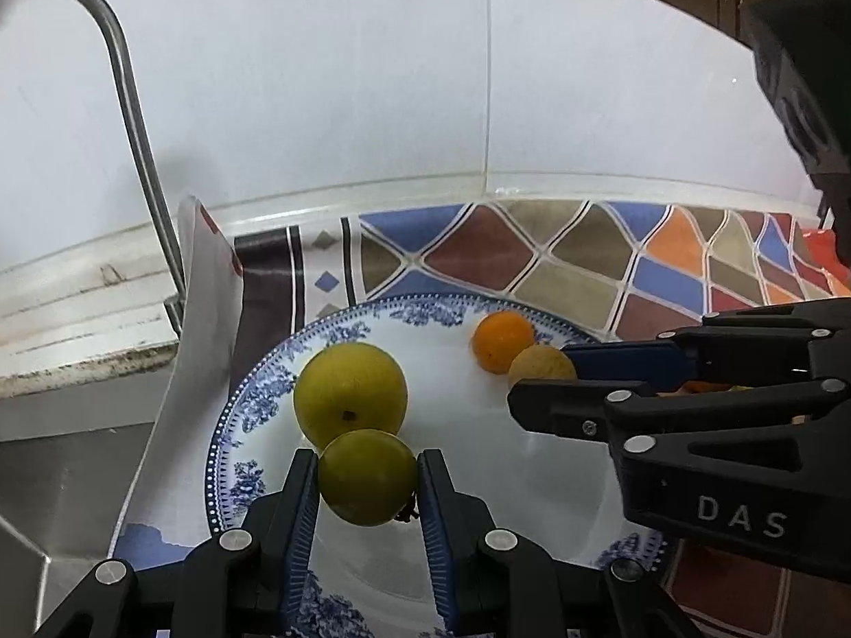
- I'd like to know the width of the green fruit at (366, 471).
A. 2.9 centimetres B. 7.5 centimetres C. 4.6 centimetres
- A
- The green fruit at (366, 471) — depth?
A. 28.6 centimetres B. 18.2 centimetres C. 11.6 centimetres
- C
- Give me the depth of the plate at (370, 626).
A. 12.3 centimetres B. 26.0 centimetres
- A
